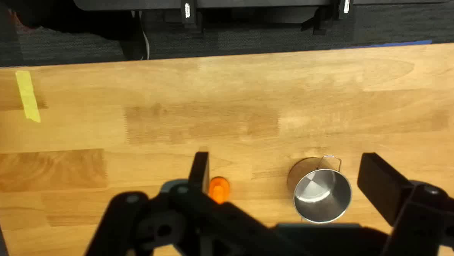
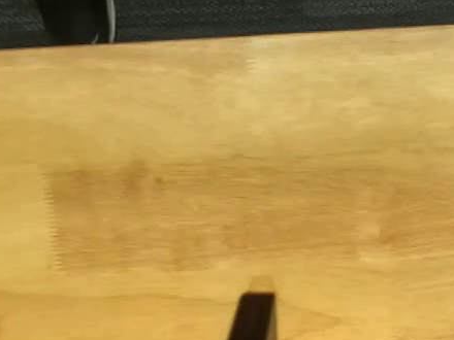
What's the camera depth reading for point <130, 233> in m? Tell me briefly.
Roughly 0.513 m.
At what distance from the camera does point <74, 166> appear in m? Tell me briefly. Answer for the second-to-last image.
0.526 m or so.
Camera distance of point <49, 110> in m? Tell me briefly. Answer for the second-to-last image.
0.503 m, roughly.
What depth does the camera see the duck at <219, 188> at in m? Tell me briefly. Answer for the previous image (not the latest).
Estimated at 0.479 m.
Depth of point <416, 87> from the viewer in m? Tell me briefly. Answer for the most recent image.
Somewhere near 0.468 m.
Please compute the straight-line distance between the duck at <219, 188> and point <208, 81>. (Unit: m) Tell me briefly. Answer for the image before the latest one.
Straight line: 0.185 m.
